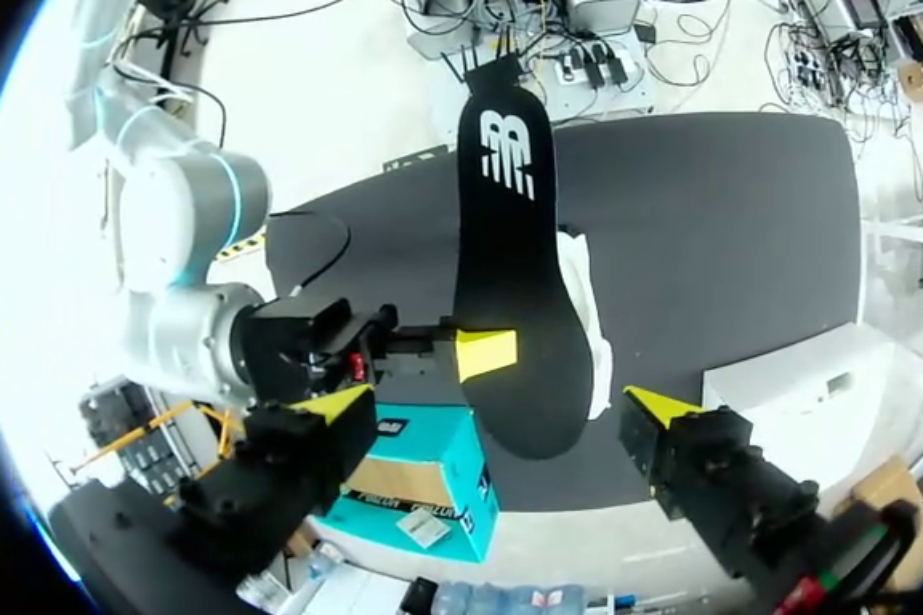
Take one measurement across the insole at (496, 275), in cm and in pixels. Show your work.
Actual size ≈ 6.1 cm
Endpoints: (457, 281), (559, 268)
Apparent size = √((559 - 457)² + (281 - 268)²) = 103 px
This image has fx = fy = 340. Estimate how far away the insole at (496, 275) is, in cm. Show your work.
Distance = focal length × actual size / apparent size = 340 × 6.1 / 103 = 20.1 cm
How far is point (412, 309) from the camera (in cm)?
54.7
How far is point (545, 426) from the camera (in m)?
0.217
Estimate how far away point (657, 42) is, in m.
0.989
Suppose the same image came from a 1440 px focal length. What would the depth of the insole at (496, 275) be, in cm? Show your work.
Distance = focal length × actual size / apparent size = 1440 × 6.1 / 103 = 85.3 cm
